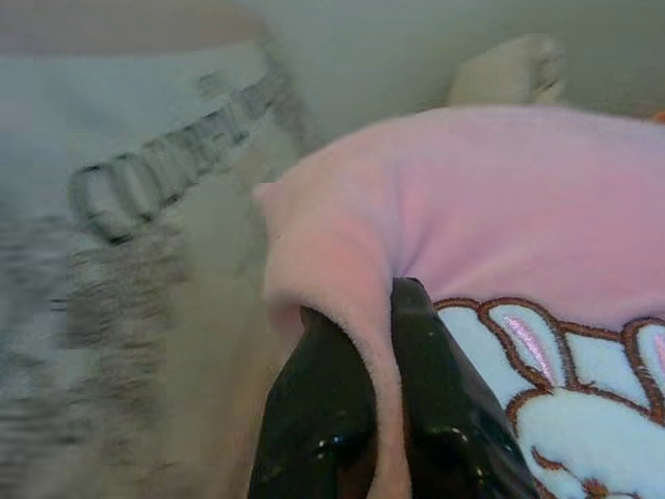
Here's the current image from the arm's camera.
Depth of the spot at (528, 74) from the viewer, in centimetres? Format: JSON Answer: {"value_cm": 100.9}
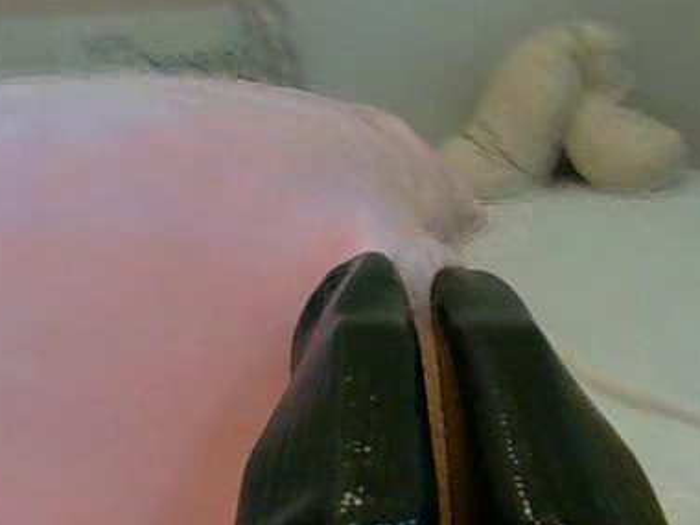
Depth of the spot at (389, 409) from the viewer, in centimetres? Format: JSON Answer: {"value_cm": 6.5}
